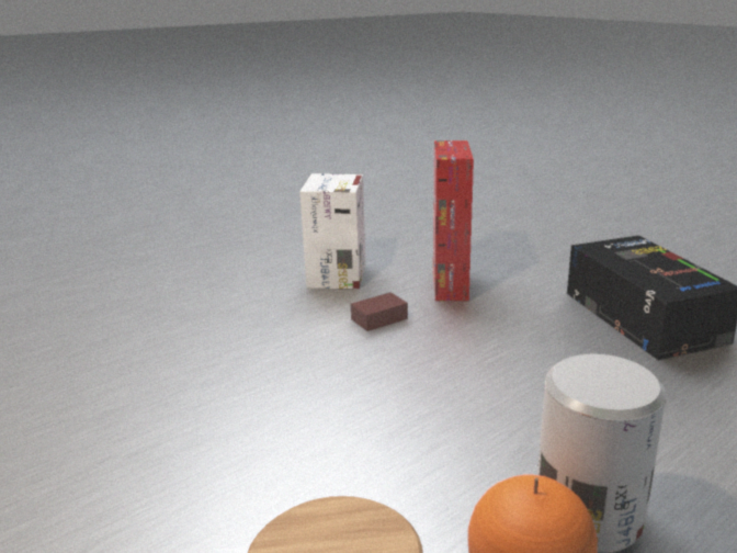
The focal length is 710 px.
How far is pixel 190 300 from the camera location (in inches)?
32.61

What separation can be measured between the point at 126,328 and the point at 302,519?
513 millimetres

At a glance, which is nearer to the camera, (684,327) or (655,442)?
(655,442)

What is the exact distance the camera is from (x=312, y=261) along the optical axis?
834 mm

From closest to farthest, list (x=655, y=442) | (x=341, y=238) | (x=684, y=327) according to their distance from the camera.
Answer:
(x=655, y=442) → (x=684, y=327) → (x=341, y=238)

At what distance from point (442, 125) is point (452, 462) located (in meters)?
1.284

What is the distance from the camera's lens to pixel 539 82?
7.678 feet

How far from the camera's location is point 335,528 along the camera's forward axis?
30.3 centimetres

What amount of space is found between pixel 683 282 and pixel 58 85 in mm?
2265

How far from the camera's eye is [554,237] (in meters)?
0.987

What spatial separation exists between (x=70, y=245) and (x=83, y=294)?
0.184 metres

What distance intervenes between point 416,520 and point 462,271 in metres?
0.357

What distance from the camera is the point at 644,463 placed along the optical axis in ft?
1.393

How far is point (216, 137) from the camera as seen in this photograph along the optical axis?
1.626 meters

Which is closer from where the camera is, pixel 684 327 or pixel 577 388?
pixel 577 388

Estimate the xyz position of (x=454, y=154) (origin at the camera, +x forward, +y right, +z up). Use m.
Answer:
(0.757, 0.093, 0.131)

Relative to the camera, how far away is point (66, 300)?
838 mm

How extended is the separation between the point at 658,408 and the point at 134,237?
80.5 cm

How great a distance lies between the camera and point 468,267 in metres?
0.787

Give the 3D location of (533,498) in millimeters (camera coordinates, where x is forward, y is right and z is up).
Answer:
(399, 94, -127)

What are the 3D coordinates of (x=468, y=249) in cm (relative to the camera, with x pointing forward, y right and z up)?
(77.8, 11.1, 3.0)

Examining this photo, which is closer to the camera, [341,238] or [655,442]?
[655,442]

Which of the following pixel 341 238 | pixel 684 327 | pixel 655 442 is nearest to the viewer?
pixel 655 442
